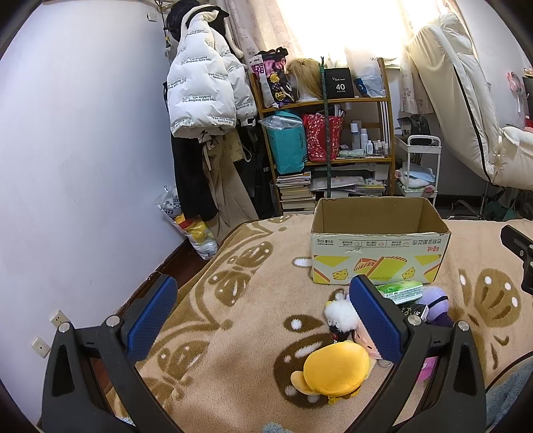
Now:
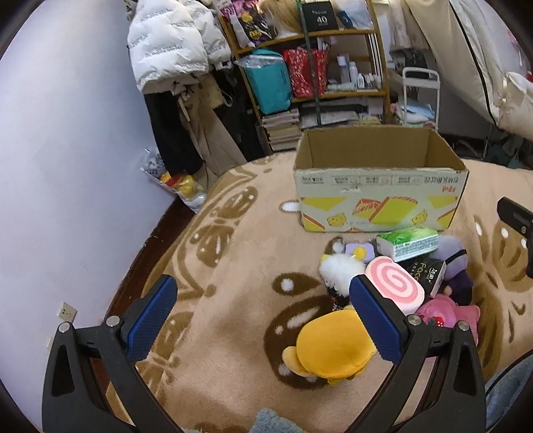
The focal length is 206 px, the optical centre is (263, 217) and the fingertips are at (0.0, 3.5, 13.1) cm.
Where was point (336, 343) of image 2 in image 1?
[337, 365]
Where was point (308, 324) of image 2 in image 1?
[313, 353]
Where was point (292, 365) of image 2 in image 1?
[299, 385]
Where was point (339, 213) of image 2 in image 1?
[343, 269]
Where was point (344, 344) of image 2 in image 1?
[343, 367]
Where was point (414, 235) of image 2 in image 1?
[403, 286]
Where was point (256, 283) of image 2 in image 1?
[269, 321]
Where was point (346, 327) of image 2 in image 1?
[346, 354]
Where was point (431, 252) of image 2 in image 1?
[416, 299]
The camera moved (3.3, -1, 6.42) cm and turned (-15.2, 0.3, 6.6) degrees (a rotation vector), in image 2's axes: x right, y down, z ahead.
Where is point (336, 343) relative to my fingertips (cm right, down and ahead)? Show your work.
Match in image 1: (337, 365)
Lens distortion: too large to triangulate
Depth ≈ 16.7 cm
Right of the camera ≈ 7.2 cm
Down from the camera ≈ 12.6 cm
Offset = (right, down, depth) - fingertips = (7.2, 12.6, 16.7) - (0.0, 3.5, 13.1) = (7.2, 9.1, 3.6) cm
Is that point where the fingertips would close? no
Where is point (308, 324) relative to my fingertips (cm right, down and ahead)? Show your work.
Match in image 1: (313, 353)
Lens distortion: too large to triangulate
Depth ≈ 19.5 cm
Right of the camera ≈ 4.9 cm
Down from the camera ≈ 11.5 cm
Offset = (right, down, depth) - fingertips = (4.9, 11.5, 19.5) - (0.0, 3.5, 13.1) = (4.9, 8.0, 6.4) cm
Is that point where the fingertips would close? no
